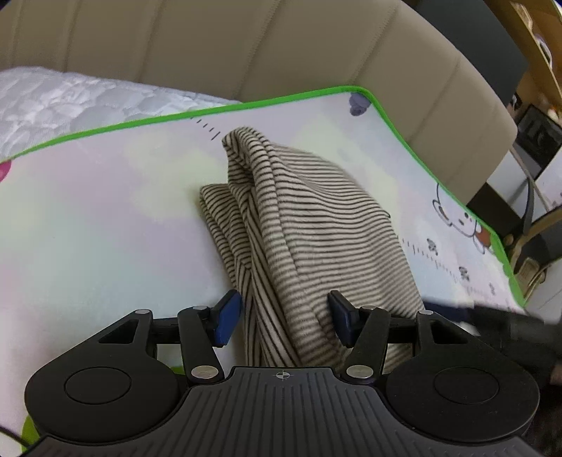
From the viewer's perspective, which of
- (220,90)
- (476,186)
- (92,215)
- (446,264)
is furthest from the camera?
(476,186)

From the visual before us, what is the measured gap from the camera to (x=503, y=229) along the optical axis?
2.614 feet

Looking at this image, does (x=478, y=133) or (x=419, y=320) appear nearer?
(x=419, y=320)

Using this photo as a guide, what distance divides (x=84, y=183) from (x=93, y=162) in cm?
2.8

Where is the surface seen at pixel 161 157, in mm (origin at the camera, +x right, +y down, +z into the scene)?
(-121, -77, 236)

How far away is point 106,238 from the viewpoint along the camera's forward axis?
163 millimetres

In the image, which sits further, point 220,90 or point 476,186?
point 476,186

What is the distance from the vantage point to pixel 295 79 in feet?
1.336

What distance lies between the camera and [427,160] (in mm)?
543

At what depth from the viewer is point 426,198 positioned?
1.604 ft

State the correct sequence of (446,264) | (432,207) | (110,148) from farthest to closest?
(432,207) → (446,264) → (110,148)

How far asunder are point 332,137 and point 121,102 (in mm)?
340

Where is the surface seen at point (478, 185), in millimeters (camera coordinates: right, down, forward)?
(574, -145, 608)

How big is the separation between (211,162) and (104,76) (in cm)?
34.1

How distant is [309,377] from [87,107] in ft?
1.294

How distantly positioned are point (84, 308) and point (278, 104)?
37.6cm

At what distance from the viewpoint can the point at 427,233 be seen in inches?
15.58

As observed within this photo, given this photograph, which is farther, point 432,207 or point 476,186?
point 476,186

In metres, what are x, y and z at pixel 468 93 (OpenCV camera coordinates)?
(0.421, -0.319, 0.424)

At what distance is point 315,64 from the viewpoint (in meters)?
0.391

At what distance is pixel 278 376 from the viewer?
0.199ft

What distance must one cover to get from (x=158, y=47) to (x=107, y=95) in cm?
13.1

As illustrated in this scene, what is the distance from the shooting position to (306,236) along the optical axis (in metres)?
0.143
